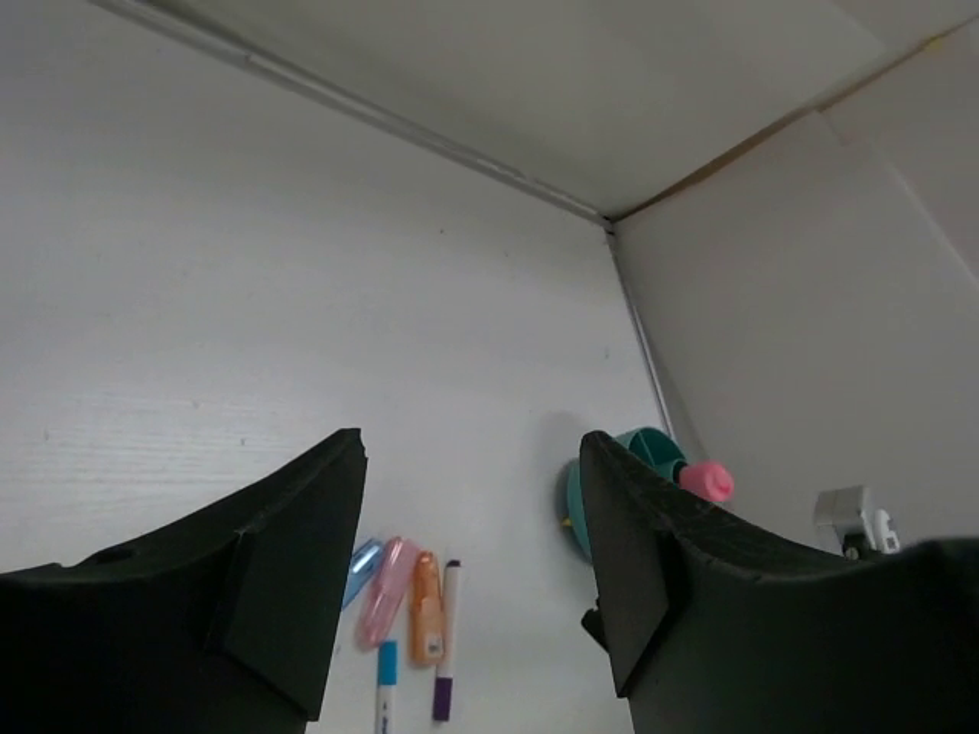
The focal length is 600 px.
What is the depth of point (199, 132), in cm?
49.8
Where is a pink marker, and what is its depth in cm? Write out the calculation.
Position in the image: (389, 587)
Endpoints: (365, 647), (407, 540)
Apparent size = √((407 - 365)² + (647 - 540)²) = 115 px
True size ≈ 8.3 cm
Depth = focal length · true size / apparent size = 600 · 8.3 / 115 = 43.3 cm
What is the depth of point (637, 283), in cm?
100.9
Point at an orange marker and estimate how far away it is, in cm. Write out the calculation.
Position in the image: (426, 604)
Endpoints: (427, 552), (427, 664)
Apparent size = 664 - 552 = 112 px
True size ≈ 8.4 cm
Depth = focal length · true size / apparent size = 600 · 8.4 / 112 = 45.0 cm
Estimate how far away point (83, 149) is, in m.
0.423
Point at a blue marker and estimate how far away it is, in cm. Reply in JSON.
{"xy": [389, 649], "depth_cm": 44.4}
